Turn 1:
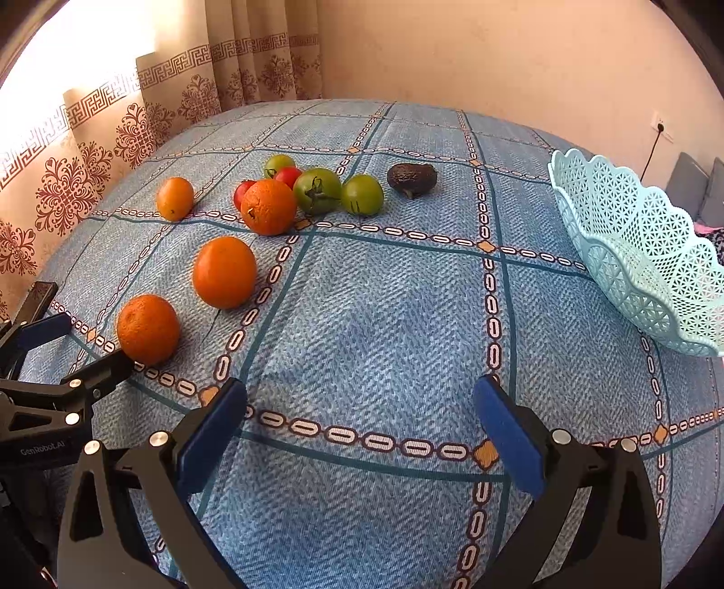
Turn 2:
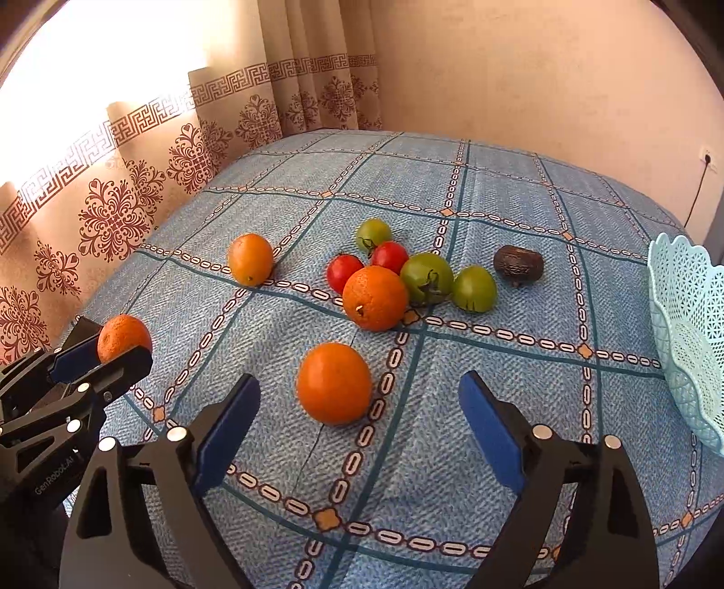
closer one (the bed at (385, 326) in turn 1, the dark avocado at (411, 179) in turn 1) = bed
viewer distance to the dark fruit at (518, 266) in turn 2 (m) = 0.166
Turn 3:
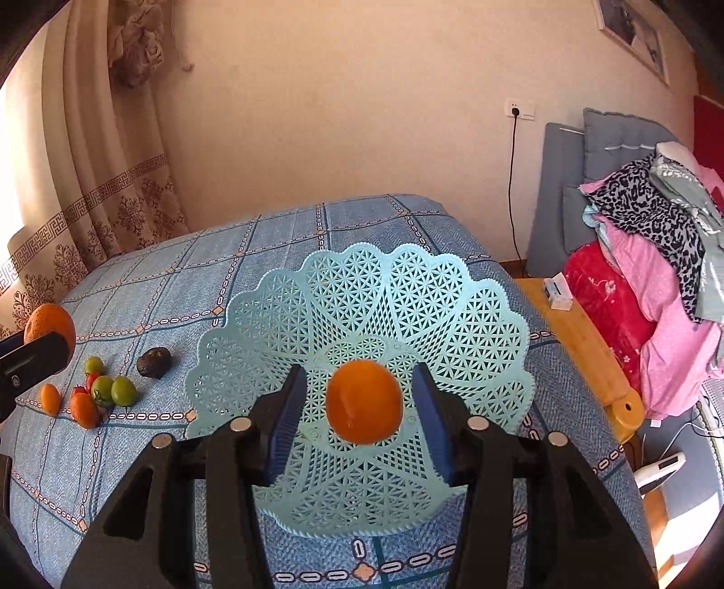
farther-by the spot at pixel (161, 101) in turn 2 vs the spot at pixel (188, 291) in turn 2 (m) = 0.057
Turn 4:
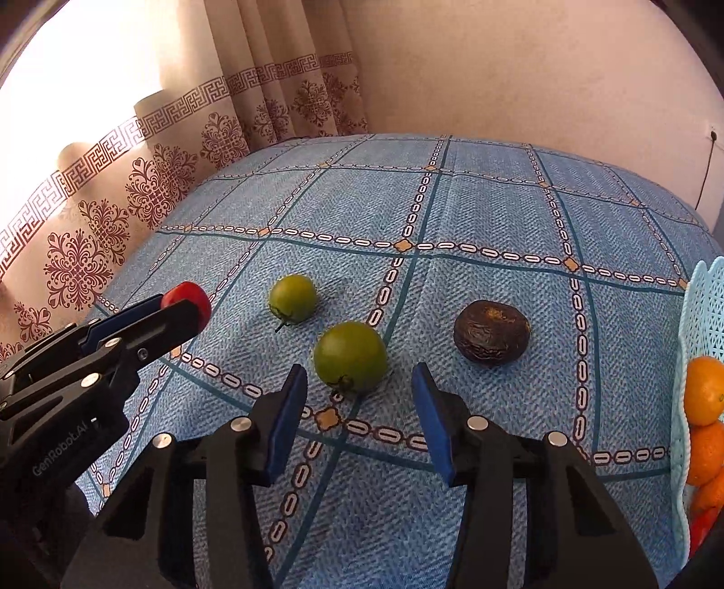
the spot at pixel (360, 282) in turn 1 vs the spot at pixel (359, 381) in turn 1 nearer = spot at pixel (359, 381) in turn 1
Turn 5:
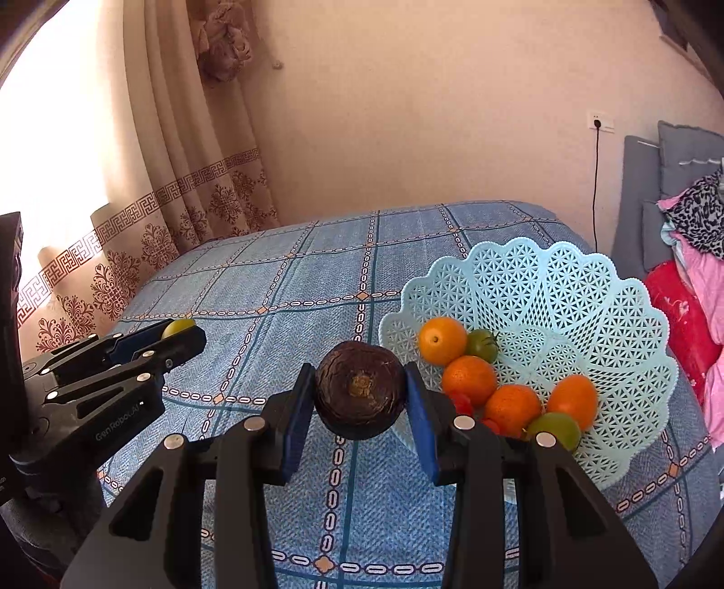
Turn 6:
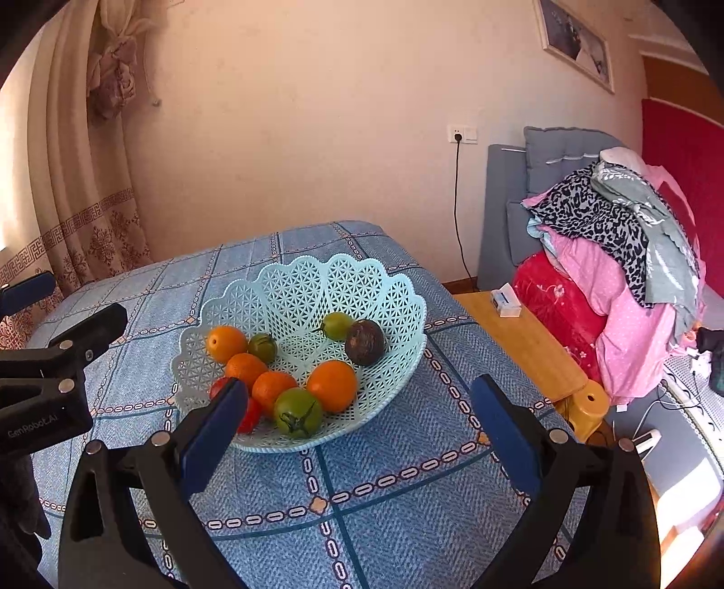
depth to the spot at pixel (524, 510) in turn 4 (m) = 0.078
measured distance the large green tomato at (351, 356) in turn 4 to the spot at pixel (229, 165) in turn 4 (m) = 0.457
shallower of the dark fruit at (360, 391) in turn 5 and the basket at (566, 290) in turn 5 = dark fruit
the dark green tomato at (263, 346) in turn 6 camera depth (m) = 0.241
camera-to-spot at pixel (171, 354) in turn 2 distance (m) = 0.172
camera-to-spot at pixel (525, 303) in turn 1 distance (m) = 0.142
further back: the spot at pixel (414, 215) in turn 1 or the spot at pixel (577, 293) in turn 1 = spot at pixel (414, 215) in turn 1
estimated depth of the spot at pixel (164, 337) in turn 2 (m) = 0.182
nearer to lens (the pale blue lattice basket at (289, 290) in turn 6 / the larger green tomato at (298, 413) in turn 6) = larger green tomato
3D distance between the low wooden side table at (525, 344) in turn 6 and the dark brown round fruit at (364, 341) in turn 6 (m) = 0.864
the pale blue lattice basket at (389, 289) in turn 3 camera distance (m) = 0.237
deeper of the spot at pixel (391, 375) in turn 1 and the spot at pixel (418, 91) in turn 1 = spot at pixel (418, 91) in turn 1
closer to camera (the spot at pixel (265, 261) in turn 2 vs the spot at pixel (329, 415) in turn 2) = spot at pixel (329, 415) in turn 2
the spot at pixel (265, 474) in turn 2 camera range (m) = 0.119
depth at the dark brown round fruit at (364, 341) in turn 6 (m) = 0.222
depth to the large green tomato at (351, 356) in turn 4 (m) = 0.120
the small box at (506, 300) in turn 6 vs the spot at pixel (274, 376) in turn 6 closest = spot at pixel (274, 376) in turn 6
